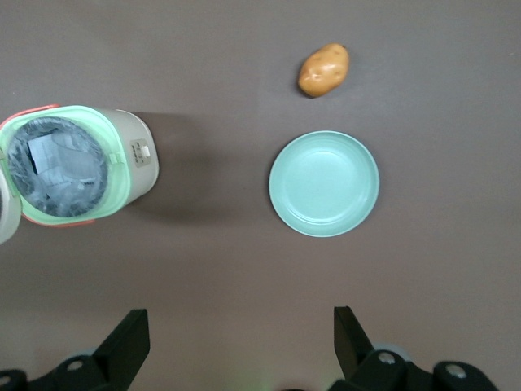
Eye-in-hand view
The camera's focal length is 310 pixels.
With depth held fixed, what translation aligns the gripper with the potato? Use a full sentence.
The gripper is lined up with the potato once it moves 10.4 centimetres right and 20.9 centimetres up.
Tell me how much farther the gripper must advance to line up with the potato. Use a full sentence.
For the fingertips to be even with the potato, the arm must advance 37.5 centimetres.
